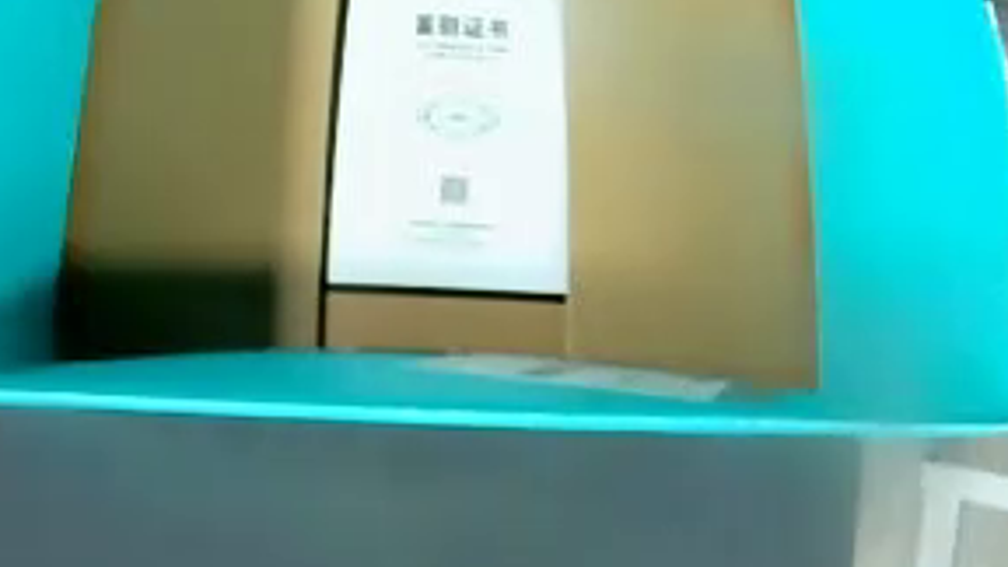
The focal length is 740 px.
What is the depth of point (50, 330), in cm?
32.8
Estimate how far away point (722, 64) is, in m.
0.34
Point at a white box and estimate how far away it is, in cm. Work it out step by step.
Pixel: (449, 187)
Endpoints: (339, 131), (566, 140)
Apparent size = √((566 − 339)² + (140 − 131)²) = 227 px
Real size ≈ 11.1 cm
Distance = focal length × real size ÷ apparent size = 740 × 11.1 ÷ 227 = 36.2 cm
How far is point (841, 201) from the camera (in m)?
0.32
